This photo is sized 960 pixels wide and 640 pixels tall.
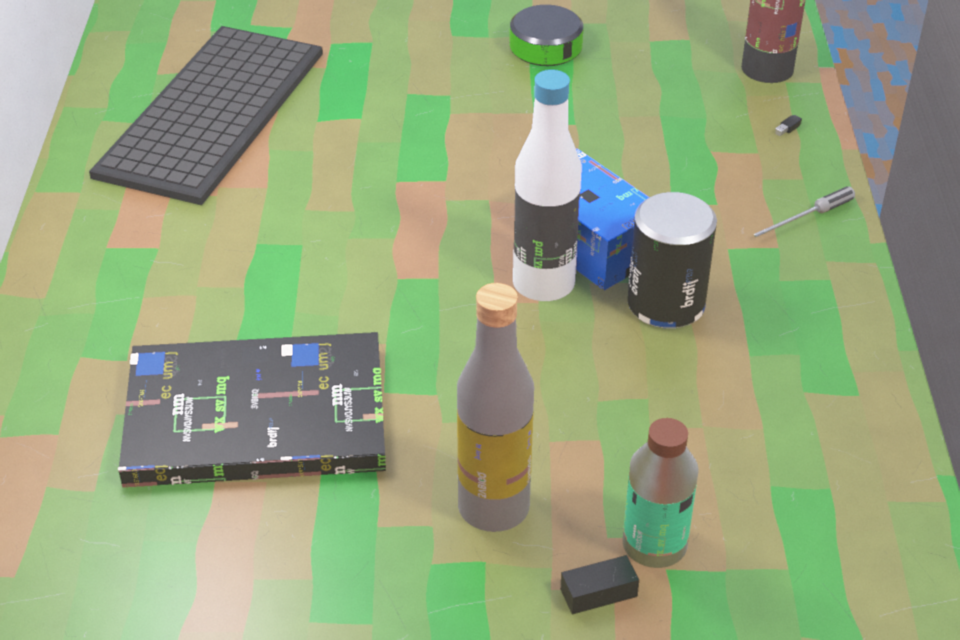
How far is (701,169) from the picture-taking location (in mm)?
1641

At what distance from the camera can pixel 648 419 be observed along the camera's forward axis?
4.498ft

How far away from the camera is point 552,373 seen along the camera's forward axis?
1.413m

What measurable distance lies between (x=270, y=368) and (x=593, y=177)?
1.238 feet

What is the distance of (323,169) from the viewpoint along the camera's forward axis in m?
1.639

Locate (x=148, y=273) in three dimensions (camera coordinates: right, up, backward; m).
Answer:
(-0.323, 0.045, -1.514)

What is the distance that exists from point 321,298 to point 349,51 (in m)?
0.432

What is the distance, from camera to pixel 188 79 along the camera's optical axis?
1.733 m

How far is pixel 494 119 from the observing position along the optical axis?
1.707 metres

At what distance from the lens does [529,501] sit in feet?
4.219

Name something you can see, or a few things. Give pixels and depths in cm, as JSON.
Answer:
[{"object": "book", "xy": [253, 410], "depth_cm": 134.8}]

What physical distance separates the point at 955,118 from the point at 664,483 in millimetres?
1142

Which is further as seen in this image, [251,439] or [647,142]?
[647,142]

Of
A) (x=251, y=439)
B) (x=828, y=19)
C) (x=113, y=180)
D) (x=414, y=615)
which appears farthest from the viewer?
(x=828, y=19)

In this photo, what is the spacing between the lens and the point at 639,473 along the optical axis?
1.195m

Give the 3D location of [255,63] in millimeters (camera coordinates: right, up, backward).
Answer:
(-254, 290, -1759)

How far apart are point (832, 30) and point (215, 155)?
2.172 m

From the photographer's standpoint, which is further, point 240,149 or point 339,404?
point 240,149
